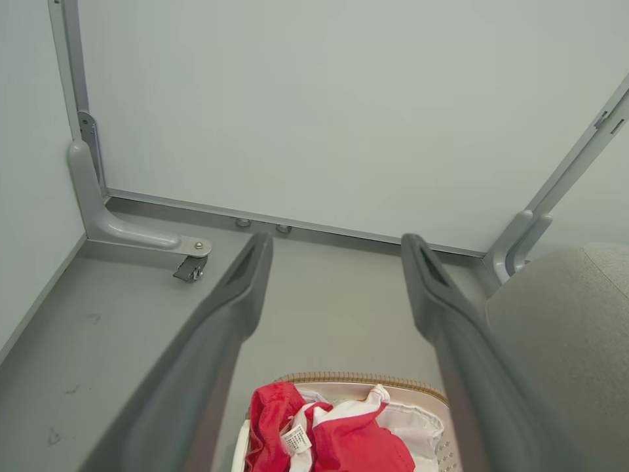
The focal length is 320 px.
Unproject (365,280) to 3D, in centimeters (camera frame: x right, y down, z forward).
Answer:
(12.8, 10.8, 77.4)

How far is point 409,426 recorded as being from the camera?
17.82 inches

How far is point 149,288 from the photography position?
615mm

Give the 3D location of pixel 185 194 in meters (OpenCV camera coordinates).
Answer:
(-0.274, -0.090, 0.686)

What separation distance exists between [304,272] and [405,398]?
36.7 centimetres

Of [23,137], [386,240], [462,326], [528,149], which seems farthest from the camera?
[386,240]

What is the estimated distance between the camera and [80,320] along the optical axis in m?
0.539

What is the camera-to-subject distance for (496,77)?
1.815 ft

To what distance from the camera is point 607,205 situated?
0.772 m

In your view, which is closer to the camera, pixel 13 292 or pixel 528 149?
pixel 13 292

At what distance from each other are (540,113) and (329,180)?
0.451m

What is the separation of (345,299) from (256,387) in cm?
27.0

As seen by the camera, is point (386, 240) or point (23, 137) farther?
point (386, 240)

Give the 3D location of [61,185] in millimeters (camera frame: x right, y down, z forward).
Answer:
(-371, -74, 467)

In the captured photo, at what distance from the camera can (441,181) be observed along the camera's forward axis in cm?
69.9

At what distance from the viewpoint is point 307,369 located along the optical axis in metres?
0.574

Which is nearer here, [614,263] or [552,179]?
[614,263]

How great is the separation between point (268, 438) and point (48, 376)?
1.208 ft

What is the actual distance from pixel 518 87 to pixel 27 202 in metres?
0.808

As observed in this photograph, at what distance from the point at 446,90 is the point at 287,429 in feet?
1.961

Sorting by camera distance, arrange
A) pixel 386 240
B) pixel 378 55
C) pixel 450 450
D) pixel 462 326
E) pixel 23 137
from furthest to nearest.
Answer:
pixel 386 240 > pixel 378 55 > pixel 450 450 > pixel 23 137 > pixel 462 326

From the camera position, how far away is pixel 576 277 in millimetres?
469

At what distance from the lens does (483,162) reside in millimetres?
671
